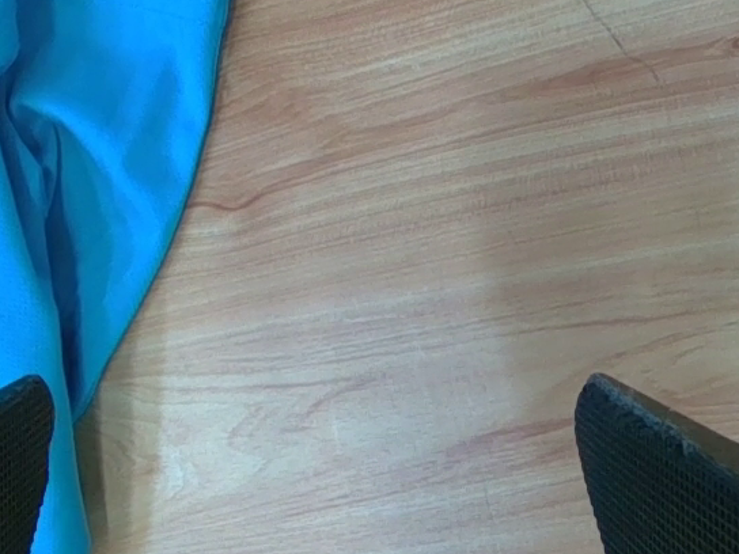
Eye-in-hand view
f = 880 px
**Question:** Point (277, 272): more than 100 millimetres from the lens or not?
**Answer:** yes

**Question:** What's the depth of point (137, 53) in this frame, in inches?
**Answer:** about 11.2 inches

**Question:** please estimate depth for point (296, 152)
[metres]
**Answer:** about 0.269 metres

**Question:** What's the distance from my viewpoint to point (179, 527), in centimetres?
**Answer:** about 28.5 centimetres

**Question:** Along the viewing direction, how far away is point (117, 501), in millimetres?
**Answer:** about 293 millimetres

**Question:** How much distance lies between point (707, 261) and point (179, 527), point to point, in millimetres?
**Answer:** about 181 millimetres

